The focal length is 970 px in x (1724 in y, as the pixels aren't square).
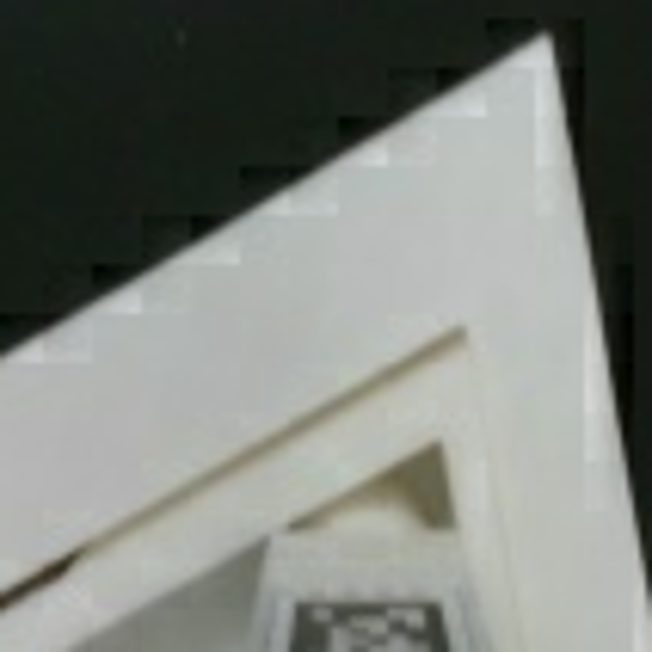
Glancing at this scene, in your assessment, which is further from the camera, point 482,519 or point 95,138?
point 95,138

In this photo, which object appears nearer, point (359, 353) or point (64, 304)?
point (359, 353)

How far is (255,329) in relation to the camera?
6.11 inches

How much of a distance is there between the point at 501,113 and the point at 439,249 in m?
0.015

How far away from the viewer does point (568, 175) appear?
0.152 m

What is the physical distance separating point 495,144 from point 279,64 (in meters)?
0.048

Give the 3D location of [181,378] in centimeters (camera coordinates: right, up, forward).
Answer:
(-2.3, -0.5, 15.6)

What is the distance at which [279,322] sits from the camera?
15.5cm

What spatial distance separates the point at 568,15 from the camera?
0.180m

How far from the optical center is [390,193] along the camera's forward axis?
0.153 metres

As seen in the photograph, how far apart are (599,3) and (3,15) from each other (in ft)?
0.363

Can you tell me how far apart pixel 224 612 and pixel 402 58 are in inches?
2.66

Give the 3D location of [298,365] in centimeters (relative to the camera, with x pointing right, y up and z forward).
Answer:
(-0.4, -0.4, 15.5)

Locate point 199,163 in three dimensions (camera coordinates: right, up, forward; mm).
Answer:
(-24, 17, 184)

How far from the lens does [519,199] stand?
6.01 inches

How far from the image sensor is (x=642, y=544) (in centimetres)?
18.3

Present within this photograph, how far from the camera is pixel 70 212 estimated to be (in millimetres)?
185

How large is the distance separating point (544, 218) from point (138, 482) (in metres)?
0.069

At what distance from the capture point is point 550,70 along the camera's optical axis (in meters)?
0.152

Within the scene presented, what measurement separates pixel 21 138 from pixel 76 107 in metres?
0.011
